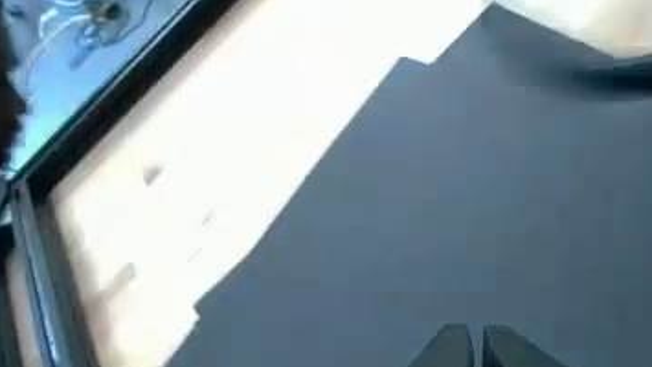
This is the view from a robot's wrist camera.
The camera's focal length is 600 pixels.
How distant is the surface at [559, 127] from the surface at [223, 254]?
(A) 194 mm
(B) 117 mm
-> A
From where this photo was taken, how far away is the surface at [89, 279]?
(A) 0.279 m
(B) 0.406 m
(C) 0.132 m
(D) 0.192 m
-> B
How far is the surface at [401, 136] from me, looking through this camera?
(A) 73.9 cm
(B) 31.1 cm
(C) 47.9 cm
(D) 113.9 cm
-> B
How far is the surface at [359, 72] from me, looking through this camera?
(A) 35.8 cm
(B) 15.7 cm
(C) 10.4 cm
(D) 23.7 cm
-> A
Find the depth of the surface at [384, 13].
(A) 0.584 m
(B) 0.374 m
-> B
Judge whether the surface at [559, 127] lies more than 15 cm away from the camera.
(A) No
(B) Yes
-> B
